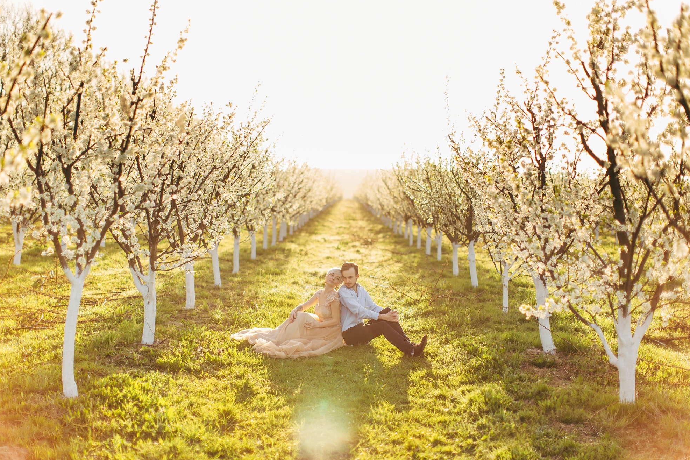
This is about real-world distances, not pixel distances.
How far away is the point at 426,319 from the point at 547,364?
3.12 meters

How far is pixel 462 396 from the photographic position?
548 cm

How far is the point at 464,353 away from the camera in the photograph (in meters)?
6.80

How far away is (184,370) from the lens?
605 centimetres

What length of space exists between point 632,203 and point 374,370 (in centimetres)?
437

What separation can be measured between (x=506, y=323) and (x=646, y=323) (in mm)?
3832

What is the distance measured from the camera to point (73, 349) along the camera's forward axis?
4760 millimetres

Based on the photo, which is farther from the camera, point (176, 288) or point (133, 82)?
point (176, 288)

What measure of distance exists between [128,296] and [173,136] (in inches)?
208

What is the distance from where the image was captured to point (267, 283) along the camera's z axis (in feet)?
40.7

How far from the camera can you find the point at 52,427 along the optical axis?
428 cm

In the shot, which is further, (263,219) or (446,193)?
(263,219)

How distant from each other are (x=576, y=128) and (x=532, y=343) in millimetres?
4015

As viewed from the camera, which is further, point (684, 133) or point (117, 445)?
point (117, 445)

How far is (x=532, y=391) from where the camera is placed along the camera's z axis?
207 inches

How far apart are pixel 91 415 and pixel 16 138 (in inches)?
131

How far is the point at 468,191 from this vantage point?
33.8ft

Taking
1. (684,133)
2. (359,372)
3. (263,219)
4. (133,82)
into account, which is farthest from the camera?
(263,219)

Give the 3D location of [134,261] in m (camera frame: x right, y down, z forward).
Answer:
(-3.52, 0.52, 6.32)

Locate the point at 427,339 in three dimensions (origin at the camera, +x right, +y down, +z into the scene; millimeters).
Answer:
(1660, 2194, 7581)

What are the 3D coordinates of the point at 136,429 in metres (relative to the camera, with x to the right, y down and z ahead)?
(-2.45, 2.35, 4.43)

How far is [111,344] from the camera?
6514 mm

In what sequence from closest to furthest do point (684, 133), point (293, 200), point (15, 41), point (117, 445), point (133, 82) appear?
1. point (684, 133)
2. point (117, 445)
3. point (133, 82)
4. point (15, 41)
5. point (293, 200)
